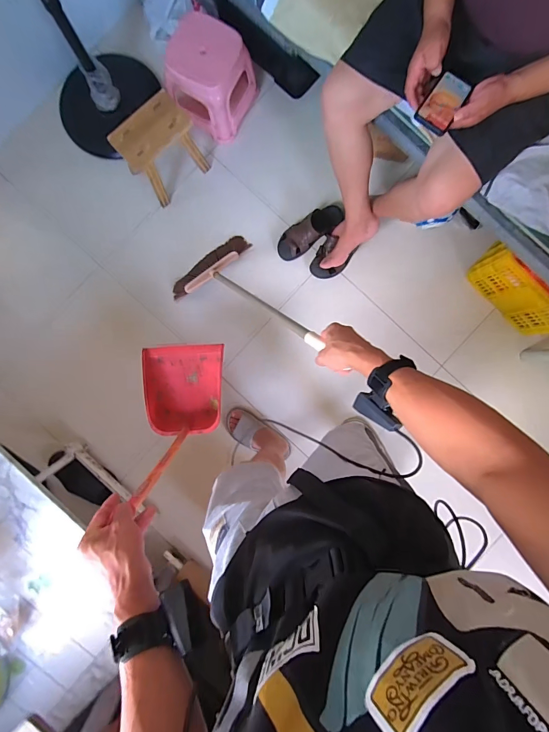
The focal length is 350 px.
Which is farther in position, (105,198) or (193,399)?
(105,198)

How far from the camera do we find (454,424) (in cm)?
37.0

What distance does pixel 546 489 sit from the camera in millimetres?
278

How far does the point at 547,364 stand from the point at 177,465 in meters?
1.43

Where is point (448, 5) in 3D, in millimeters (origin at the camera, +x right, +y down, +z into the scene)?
(355, -734, 723)

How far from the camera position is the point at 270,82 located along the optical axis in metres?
1.34

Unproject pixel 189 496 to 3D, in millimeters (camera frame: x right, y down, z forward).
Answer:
(-335, 512, 1398)

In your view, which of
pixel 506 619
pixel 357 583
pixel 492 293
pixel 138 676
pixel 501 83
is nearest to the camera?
pixel 506 619

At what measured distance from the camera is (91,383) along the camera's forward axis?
141.6 centimetres

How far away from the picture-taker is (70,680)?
0.81m

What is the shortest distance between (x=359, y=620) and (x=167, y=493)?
1243mm

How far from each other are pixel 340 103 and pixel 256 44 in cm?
76.2

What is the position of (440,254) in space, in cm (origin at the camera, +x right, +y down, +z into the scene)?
(65.6, -44.2, 140.0)

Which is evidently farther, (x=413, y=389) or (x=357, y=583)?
(x=413, y=389)

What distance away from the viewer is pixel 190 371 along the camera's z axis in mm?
1138

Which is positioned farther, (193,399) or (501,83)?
(193,399)

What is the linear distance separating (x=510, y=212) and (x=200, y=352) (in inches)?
36.76

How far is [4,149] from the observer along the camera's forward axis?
140.3 centimetres

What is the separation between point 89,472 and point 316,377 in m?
0.91

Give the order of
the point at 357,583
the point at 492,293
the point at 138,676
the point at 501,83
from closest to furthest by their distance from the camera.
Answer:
the point at 357,583
the point at 138,676
the point at 501,83
the point at 492,293

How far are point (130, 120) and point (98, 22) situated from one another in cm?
78.7

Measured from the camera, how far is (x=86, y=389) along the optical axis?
1.42 metres

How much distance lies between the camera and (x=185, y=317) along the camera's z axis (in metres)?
1.33
